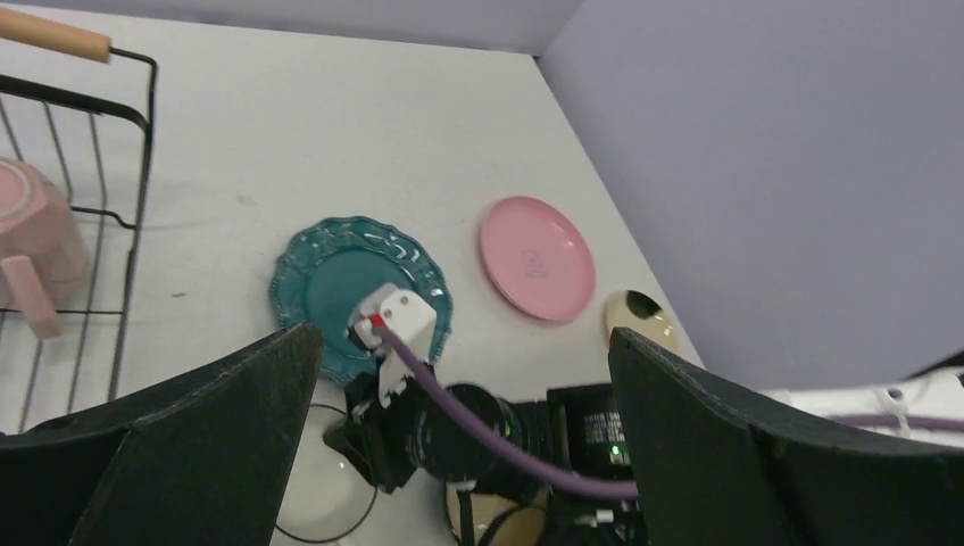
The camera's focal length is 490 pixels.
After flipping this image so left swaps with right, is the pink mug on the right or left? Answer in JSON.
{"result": "right"}

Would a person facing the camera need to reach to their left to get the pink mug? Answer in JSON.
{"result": "no"}

